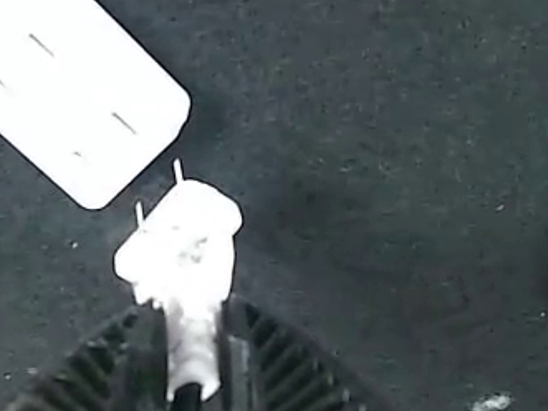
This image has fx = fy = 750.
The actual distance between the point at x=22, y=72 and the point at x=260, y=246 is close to 6.8 cm.
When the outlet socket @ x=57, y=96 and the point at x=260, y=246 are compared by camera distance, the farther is the point at x=260, y=246.
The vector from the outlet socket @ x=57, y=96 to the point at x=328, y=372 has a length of 7.7 cm.
